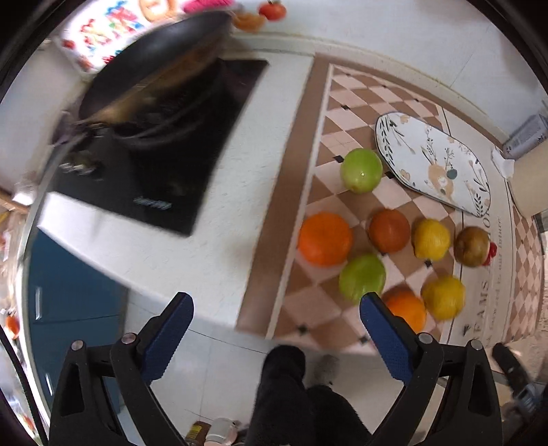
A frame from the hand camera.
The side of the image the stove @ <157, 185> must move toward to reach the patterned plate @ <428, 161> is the right.
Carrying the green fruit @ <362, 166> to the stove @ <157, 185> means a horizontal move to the left in the frame.
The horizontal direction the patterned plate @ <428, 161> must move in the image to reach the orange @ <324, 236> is left.
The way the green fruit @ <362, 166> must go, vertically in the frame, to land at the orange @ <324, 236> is down.
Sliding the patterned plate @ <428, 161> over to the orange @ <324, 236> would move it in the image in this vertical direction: down.
